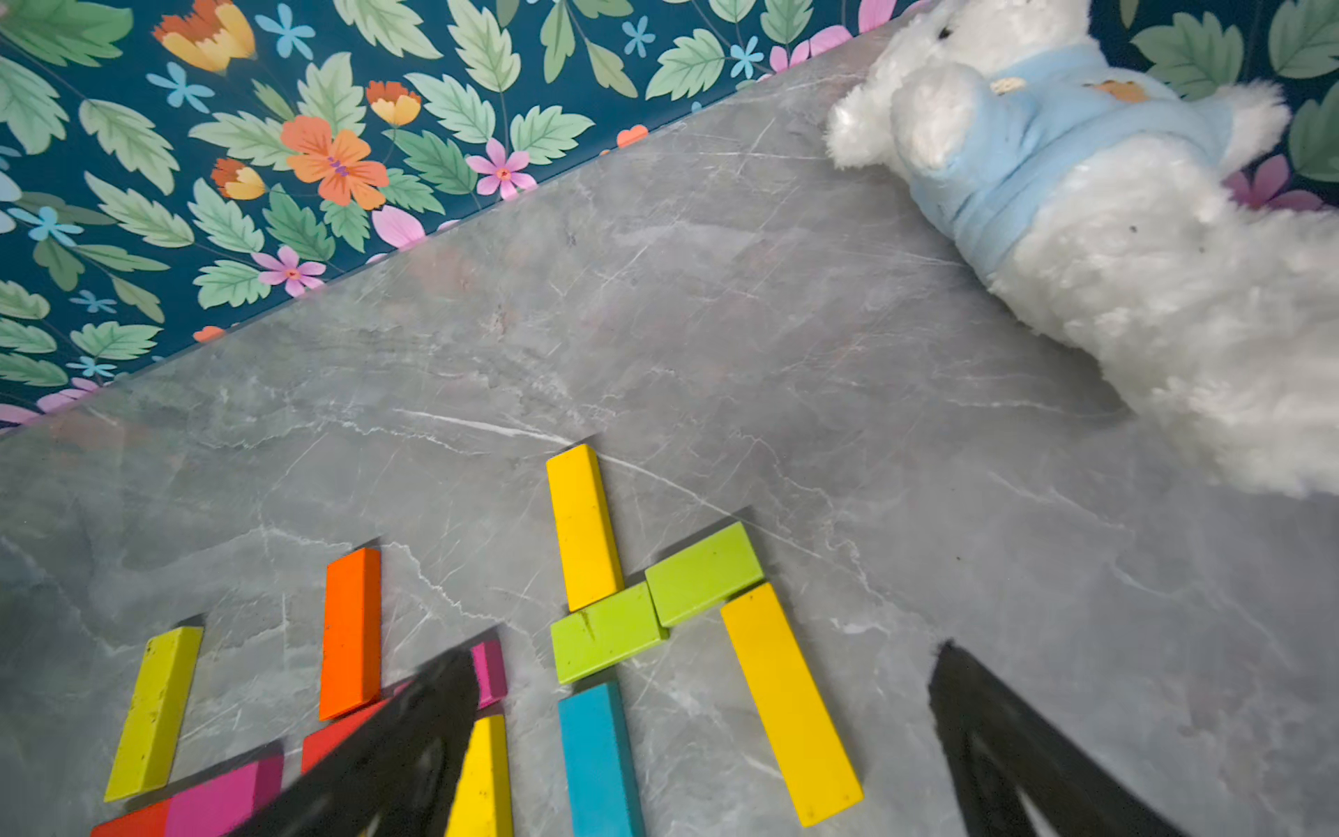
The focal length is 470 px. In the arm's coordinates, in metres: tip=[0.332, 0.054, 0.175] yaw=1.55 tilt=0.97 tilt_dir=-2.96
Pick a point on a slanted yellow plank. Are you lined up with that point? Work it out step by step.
Slanted yellow plank: at (789, 701)
Going straight down, the gripper lands at: (777, 675)
Error right in the picture ≈ 0.004 m
Error up in the picture ≈ -0.010 m
Picture right, in the arm's axes = (cos(yaw), sin(yaw)) = (cos(1.55), sin(1.55)) = (0.021, 1.000)
Picture up, in the arm's axes = (-sin(yaw), cos(yaw)) = (-1.000, 0.021)
Move = error right * picture right + error up * picture up = 0.004 * (0.021, 1.000) + (-0.010) * (-1.000, 0.021) = (0.010, 0.004) m
Goal = tip + move = (0.332, 0.054) + (0.010, 0.004) = (0.342, 0.058) m
Length of the move = sqrt(0.010^2 + 0.004^2) = 0.011 m
Lined up (within 0.02 m)? 0.011 < 0.02, so yes
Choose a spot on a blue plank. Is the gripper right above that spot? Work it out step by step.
Blue plank: at (599, 761)
Going straight down, the gripper lands at: (777, 675)
Error right in the picture ≈ -0.090 m
Error up in the picture ≈ -0.036 m
Picture right, in the arm's axes = (cos(yaw), sin(yaw)) = (cos(1.55), sin(1.55)) = (0.021, 1.000)
Picture up, in the arm's axes = (-sin(yaw), cos(yaw)) = (-1.000, 0.021)
Move = error right * picture right + error up * picture up = -0.090 * (0.021, 1.000) + (-0.036) * (-1.000, 0.021) = (0.034, -0.091) m
Goal = tip + move = (0.332, 0.054) + (0.034, -0.091) = (0.366, -0.037) m
Length of the move = sqrt(0.034^2 + (-0.091)^2) = 0.097 m
Lined up (within 0.02 m)? 0.097 >= 0.02, so no
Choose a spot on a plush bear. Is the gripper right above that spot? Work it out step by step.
Plush bear: at (1087, 216)
Going straight down, the gripper lands at: (777, 675)
Error right in the picture ≈ 0.149 m
Error up in the picture ≈ 0.158 m
Picture right, in the arm's axes = (cos(yaw), sin(yaw)) = (cos(1.55), sin(1.55)) = (0.021, 1.000)
Picture up, in the arm's axes = (-sin(yaw), cos(yaw)) = (-1.000, 0.021)
Move = error right * picture right + error up * picture up = 0.149 * (0.021, 1.000) + 0.158 * (-1.000, 0.021) = (-0.155, 0.152) m
Goal = tip + move = (0.332, 0.054) + (-0.155, 0.152) = (0.177, 0.206) m
Length of the move = sqrt((-0.155)^2 + 0.152^2) = 0.217 m
Lined up (within 0.02 m)? 0.217 >= 0.02, so no
